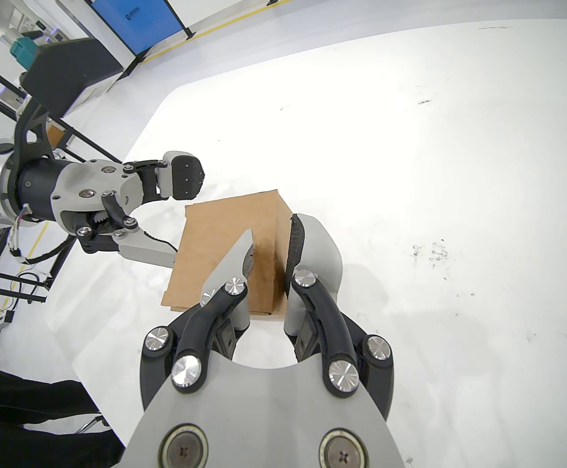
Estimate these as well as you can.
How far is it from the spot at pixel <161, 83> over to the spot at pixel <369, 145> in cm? 290.6 centimetres
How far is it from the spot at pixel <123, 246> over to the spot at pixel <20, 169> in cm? 11.3 centimetres
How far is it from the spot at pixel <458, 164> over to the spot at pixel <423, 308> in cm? 12.9 centimetres
